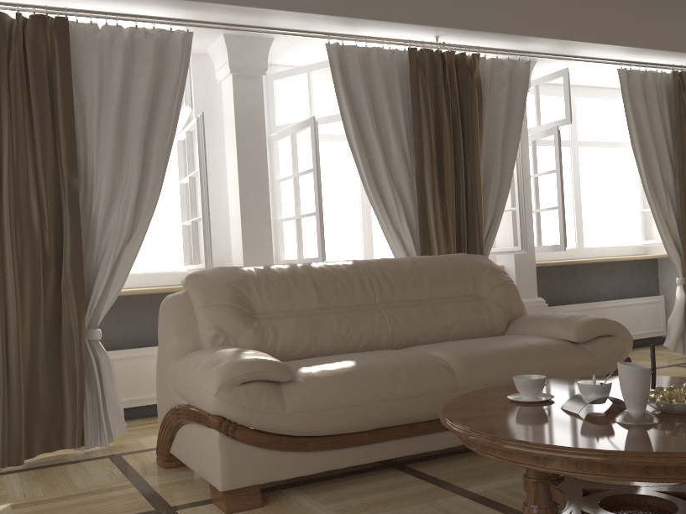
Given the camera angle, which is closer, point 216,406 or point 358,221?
point 216,406

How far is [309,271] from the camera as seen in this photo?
3615mm

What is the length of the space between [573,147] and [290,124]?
8.95ft

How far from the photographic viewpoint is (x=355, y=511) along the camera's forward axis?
2.62 m

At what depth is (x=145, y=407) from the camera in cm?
458

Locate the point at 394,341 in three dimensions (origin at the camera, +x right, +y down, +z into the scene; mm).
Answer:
(246, 409, 3595)

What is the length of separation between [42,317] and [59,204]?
1.89 feet

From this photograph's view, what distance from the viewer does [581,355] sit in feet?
11.3

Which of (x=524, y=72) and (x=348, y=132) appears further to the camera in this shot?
(x=524, y=72)

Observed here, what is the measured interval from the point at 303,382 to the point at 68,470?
1338mm

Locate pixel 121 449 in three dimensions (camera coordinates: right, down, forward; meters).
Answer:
(-1.13, 0.98, 3.75)

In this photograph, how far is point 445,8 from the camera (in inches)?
183

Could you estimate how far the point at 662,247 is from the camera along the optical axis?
6.72 m

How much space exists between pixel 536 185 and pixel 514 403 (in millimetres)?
3675

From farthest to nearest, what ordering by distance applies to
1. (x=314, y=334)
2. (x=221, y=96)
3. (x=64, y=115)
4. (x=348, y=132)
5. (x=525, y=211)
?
(x=525, y=211) > (x=221, y=96) > (x=348, y=132) > (x=64, y=115) > (x=314, y=334)

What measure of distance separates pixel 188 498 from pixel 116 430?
1119 mm

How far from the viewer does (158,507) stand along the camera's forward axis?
9.07 feet

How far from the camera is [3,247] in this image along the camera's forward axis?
3.53 meters

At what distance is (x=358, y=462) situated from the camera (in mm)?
2922

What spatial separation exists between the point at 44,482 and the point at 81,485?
204 mm

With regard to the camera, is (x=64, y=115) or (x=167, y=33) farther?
(x=167, y=33)

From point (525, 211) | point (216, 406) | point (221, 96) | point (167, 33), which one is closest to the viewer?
point (216, 406)

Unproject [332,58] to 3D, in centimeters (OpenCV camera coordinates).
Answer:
(-7, -119, 447)
